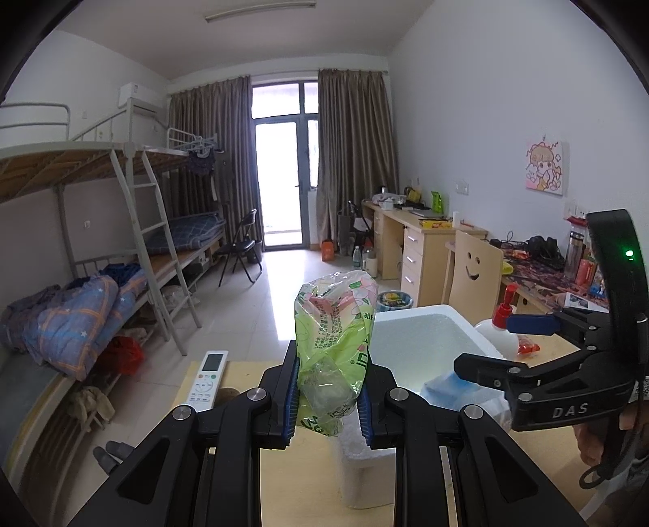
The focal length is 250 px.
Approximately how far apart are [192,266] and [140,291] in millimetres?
1326

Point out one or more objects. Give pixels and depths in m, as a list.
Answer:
- green tissue pack (333, 349): 0.093 m

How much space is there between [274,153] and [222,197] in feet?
3.317

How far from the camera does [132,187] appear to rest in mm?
1168

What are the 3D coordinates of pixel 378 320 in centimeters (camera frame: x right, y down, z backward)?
(6.0, 4.3, -27.9)

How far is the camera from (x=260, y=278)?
9.018 feet

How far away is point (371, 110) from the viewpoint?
2899mm

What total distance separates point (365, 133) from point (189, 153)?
91.42 inches

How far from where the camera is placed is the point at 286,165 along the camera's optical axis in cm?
332.6

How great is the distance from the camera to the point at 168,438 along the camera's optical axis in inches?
2.04

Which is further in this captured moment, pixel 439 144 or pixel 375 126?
pixel 375 126

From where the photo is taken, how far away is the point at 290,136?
124.52 inches

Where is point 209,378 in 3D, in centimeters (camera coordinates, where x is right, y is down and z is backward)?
(-20.0, 16.6, -37.4)

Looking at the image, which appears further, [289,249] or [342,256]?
[289,249]

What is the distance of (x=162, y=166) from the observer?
7.341 ft

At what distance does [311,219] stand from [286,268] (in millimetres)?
997

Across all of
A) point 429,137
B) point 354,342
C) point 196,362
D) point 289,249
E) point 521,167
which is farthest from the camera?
point 289,249

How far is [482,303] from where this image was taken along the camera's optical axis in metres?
0.905
